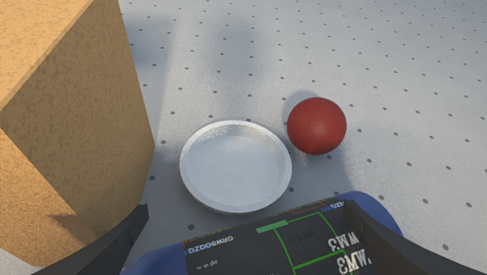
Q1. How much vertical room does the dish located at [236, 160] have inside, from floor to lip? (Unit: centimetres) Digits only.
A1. 1.0

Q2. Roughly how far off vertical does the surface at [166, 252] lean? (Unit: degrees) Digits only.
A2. 45

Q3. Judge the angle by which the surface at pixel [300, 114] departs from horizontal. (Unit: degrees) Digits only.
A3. 50

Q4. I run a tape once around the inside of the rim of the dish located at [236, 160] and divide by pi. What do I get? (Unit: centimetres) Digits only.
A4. 7.1

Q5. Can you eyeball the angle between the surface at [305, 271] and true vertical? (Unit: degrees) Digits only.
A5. 74

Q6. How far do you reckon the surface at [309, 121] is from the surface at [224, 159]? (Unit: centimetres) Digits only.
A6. 6.9

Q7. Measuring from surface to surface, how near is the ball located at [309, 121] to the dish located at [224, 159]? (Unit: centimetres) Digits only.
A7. 0.7

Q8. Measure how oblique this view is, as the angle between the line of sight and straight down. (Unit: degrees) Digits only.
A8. 41

